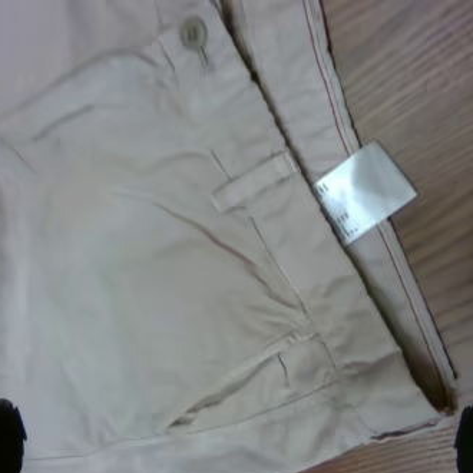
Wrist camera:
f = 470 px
* **finger-to-cloth at pixel (118, 285) gap:** 25.9 cm
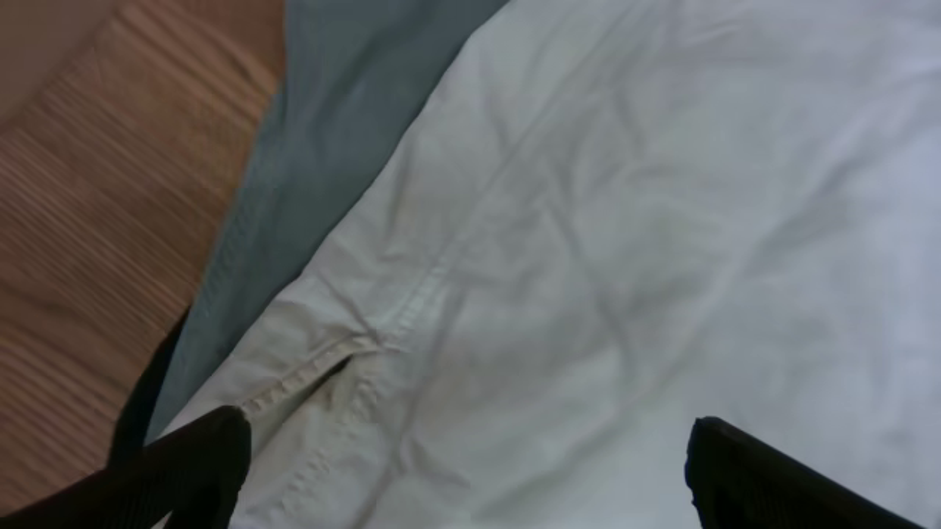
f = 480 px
* **finger-to-cloth at pixel (628, 257) gap:** 15.3 cm
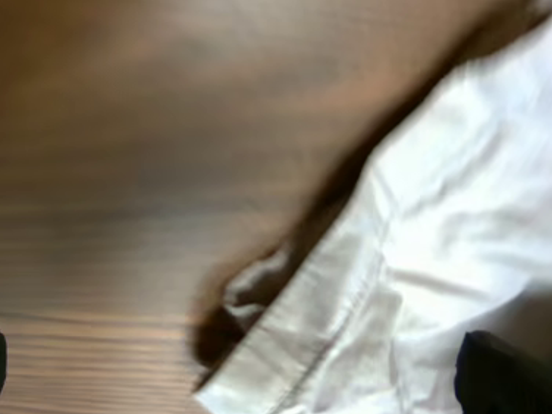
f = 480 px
* **finger-to-cloth at pixel (514, 231) gap:** 17.0 cm
